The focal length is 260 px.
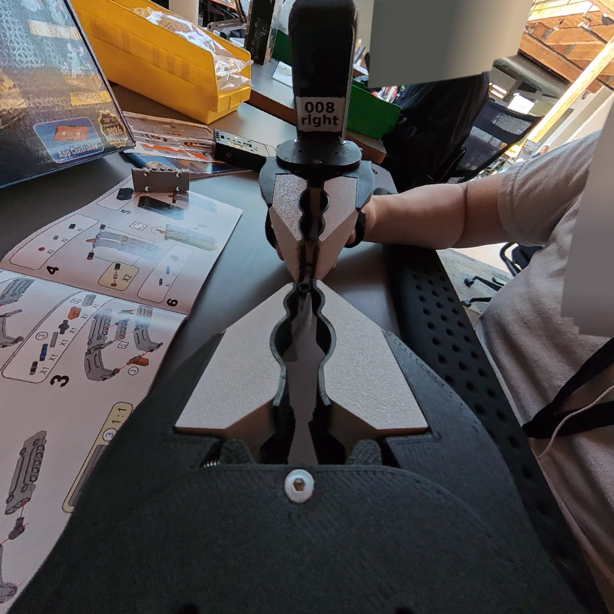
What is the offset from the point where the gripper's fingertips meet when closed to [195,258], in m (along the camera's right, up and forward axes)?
(-0.102, 0.030, 0.085)

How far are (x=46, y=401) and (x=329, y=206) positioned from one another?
0.642 feet

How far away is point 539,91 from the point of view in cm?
481.5

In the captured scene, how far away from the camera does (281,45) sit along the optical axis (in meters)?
1.304

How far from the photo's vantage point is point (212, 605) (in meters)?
0.038

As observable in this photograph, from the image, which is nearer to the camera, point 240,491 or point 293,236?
point 240,491

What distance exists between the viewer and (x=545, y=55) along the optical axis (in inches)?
183.70

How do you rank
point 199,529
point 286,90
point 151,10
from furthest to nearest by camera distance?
point 286,90 > point 151,10 > point 199,529

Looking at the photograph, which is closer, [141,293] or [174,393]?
[174,393]

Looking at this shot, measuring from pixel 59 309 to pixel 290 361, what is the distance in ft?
0.499

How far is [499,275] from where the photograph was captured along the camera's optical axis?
244.6 cm

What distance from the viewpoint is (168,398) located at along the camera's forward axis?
72mm

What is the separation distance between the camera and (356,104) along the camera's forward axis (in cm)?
75.1

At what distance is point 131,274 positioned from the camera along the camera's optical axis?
201mm

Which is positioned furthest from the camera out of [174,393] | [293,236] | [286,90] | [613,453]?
[286,90]

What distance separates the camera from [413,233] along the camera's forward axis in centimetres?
37.2

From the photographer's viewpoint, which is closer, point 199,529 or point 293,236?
point 199,529

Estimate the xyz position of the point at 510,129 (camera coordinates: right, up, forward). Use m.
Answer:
(0.843, 0.733, 1.065)

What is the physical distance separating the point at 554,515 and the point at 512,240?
33.6 cm

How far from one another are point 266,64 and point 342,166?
126.9 cm

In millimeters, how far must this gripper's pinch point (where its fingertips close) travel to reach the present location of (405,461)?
109

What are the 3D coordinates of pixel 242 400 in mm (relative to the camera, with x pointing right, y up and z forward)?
(-18, -26, 71)

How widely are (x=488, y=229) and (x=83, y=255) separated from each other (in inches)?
19.00

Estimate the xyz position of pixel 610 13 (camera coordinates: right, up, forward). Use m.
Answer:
(4.366, 4.219, 3.701)

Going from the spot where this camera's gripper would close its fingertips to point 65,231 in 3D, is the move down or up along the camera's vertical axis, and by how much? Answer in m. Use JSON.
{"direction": "up", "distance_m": 0.046}

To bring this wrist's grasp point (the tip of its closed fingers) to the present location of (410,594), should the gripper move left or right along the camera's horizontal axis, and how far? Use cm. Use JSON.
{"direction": "right", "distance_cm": 1.6}

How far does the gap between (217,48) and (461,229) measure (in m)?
0.594
